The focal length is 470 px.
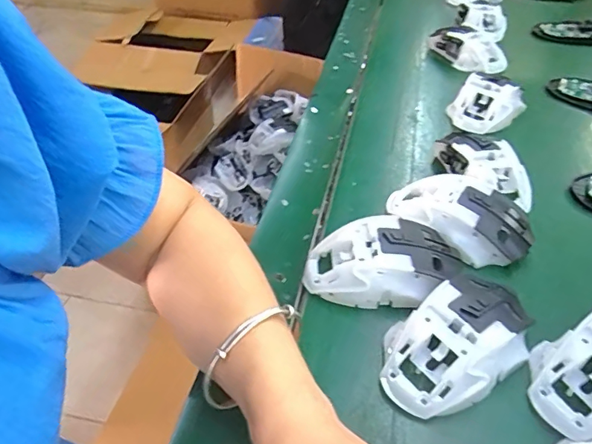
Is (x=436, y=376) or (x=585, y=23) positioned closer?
(x=436, y=376)

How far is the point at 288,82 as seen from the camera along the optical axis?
1069 millimetres

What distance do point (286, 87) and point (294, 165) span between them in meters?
0.65

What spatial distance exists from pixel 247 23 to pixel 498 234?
5.908 ft

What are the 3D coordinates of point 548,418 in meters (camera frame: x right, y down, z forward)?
(0.150, 0.117, 0.281)

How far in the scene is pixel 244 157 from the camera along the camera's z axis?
981 mm

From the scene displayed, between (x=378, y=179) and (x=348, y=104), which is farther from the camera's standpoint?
(x=348, y=104)

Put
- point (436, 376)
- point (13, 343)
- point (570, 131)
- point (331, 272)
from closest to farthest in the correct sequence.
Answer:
point (13, 343) → point (436, 376) → point (331, 272) → point (570, 131)

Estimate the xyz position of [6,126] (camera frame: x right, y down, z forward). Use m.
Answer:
(-0.115, -0.038, 0.187)

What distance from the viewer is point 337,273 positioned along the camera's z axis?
1.131ft

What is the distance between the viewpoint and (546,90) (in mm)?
587

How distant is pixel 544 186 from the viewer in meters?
0.45

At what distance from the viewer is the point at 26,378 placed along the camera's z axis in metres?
0.21

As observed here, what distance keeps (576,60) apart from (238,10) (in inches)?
62.15

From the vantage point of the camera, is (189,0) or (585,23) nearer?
(585,23)

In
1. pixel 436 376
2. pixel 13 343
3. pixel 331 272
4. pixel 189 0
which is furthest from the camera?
pixel 189 0

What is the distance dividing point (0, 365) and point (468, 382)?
0.793 feet

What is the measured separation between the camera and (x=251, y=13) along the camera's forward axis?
193.5cm

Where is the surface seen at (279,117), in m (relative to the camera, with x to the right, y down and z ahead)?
(-0.036, -0.224, 1.015)

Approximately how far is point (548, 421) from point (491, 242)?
0.435 feet

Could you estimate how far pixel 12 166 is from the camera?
0.631ft

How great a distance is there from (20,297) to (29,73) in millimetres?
100

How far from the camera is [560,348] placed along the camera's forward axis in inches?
11.48
